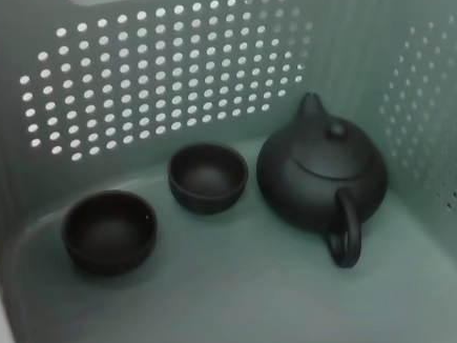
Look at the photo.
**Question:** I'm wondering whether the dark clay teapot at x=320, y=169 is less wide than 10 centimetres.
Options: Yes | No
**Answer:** Yes

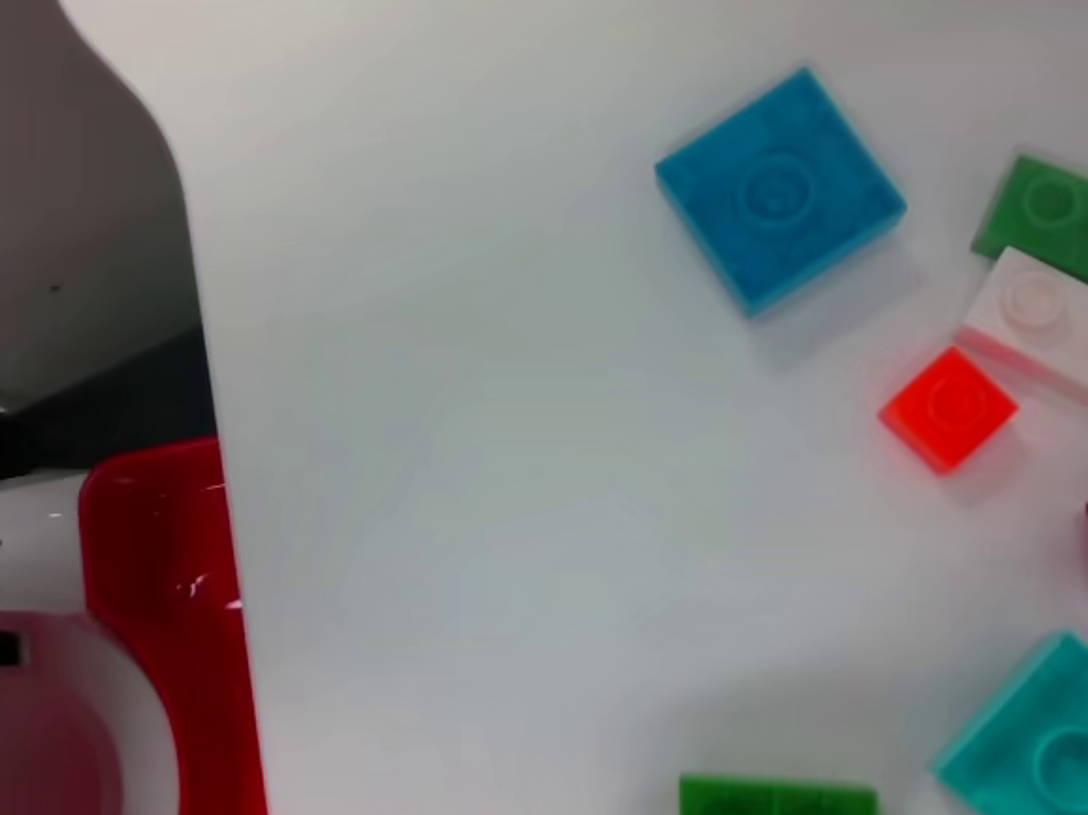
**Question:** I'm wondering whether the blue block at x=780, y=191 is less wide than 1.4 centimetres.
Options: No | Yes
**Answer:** No

